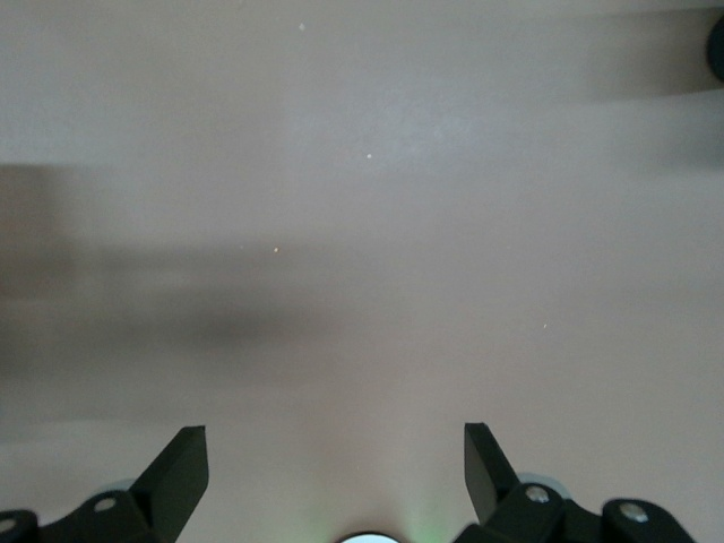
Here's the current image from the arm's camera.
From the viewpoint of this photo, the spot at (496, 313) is 612 millimeters away.
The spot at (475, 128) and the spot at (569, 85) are 130 millimeters apart.
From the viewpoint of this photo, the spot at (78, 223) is 560 millimeters away.
